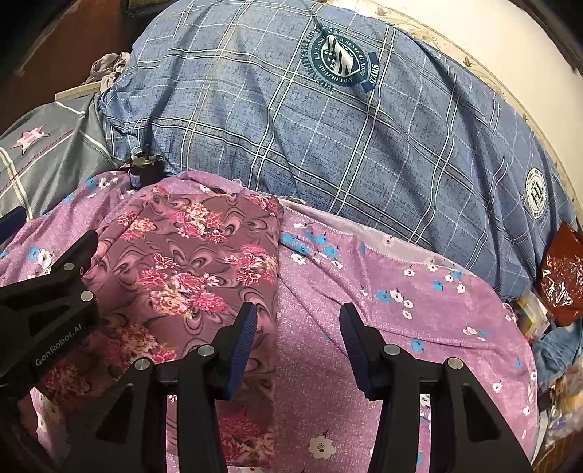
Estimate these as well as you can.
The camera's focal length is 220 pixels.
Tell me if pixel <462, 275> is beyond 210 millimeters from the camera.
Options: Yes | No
Yes
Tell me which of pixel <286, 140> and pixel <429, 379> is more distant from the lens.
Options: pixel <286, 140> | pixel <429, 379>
pixel <286, 140>
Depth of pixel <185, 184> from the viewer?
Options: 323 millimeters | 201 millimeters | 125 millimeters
323 millimeters
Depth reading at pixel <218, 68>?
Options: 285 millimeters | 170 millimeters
285 millimeters
